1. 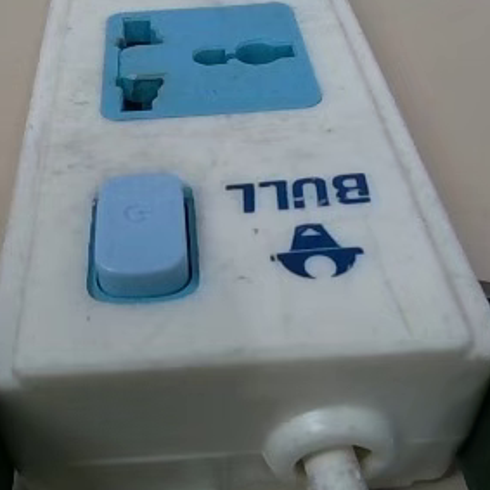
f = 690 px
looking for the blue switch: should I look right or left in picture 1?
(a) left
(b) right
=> a
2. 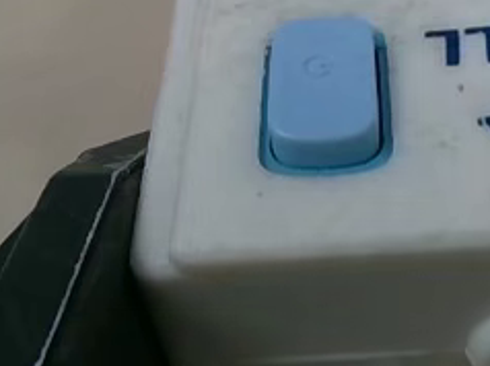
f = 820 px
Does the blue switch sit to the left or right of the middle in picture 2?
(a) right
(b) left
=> a
